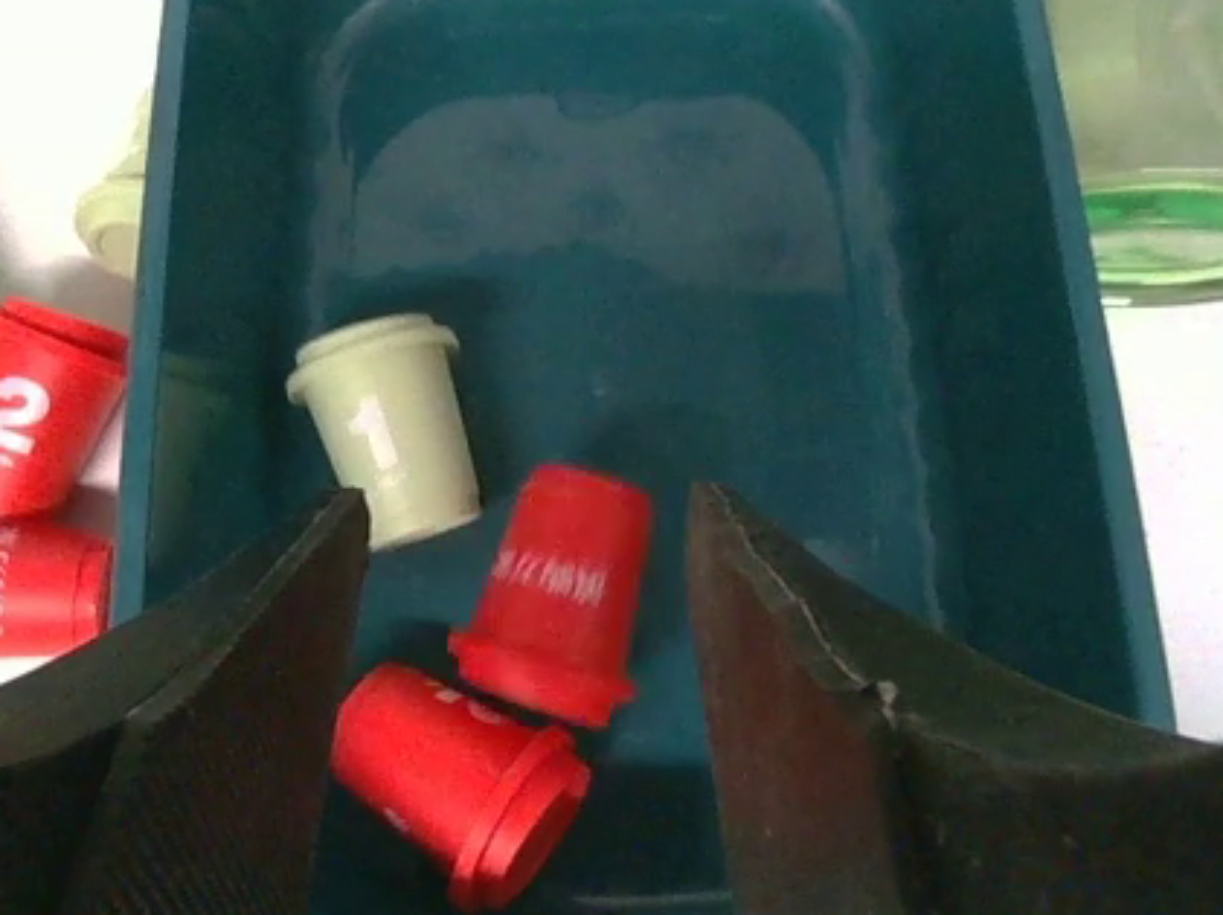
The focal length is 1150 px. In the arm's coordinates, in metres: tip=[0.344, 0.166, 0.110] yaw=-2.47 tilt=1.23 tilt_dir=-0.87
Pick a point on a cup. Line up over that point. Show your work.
Cup: at (373, 379)
Spot straight below the gripper: (529, 611)
Offset right in the picture ~ -0.030 m
Offset up in the picture ~ 0.046 m
Picture right, in the arm's axes = (cos(yaw), sin(yaw)) = (cos(-2.47), sin(-2.47)) = (-0.783, -0.622)
Picture up, in the arm's axes = (-sin(yaw), cos(yaw)) = (0.622, -0.783)
Move = offset right * picture right + offset up * picture up = -0.030 * (-0.783, -0.622) + 0.046 * (0.622, -0.783) = (0.052, -0.017) m
Target = tip + move = (0.344, 0.166) + (0.052, -0.017) = (0.396, 0.149) m
Distance to move = sqrt(0.052**2 + (-0.017)**2) = 0.055 m
Lined up before moving (within 0.02 m)? 0.055 >= 0.02, so no
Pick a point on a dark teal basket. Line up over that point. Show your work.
Dark teal basket: at (623, 56)
Spot straight below the gripper: (529, 611)
Offset right in the picture ~ 0.022 m
Offset up in the picture ~ 0.137 m
Picture right, in the arm's axes = (cos(yaw), sin(yaw)) = (cos(-2.47), sin(-2.47)) = (-0.783, -0.622)
Picture up, in the arm's axes = (-sin(yaw), cos(yaw)) = (0.622, -0.783)
Move = offset right * picture right + offset up * picture up = 0.022 * (-0.783, -0.622) + 0.137 * (0.622, -0.783) = (0.068, -0.121) m
Target = tip + move = (0.344, 0.166) + (0.068, -0.121) = (0.412, 0.045) m
Distance to move = sqrt(0.068**2 + (-0.121)**2) = 0.139 m
Lined up before moving (within 0.02 m)? 0.139 >= 0.02, so no
